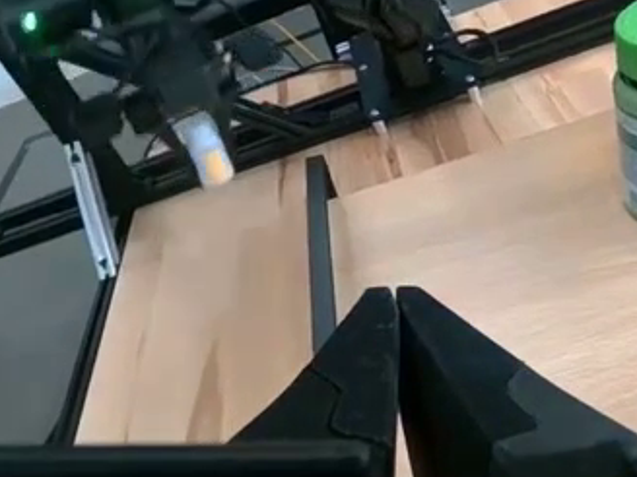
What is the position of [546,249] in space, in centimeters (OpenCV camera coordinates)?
(10.8, 0.5, 29.5)

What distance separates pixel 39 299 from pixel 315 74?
1.691 m

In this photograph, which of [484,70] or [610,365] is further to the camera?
[484,70]

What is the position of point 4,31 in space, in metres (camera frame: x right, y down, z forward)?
(-0.218, -0.144, 0.437)

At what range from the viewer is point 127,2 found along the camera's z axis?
455mm

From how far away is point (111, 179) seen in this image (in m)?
0.715

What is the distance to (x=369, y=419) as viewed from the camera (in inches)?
2.48

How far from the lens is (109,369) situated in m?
0.564

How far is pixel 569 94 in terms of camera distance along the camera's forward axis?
1.970 ft

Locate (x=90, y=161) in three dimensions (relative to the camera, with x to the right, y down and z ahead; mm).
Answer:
(-248, -84, 692)

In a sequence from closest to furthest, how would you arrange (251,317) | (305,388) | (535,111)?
(305,388) → (251,317) → (535,111)

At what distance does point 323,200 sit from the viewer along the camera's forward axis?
336 millimetres

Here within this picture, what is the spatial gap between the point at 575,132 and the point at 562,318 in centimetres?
12.8

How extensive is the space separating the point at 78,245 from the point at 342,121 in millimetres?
330

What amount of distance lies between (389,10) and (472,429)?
1.926ft

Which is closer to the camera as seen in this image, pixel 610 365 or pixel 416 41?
pixel 610 365

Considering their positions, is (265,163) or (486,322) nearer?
(486,322)

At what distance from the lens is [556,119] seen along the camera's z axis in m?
0.582

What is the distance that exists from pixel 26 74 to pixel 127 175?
0.492 feet

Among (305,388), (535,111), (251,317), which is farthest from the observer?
(535,111)

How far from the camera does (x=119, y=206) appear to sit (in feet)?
2.399

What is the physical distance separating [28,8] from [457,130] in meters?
0.395

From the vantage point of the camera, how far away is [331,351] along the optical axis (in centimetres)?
7.9
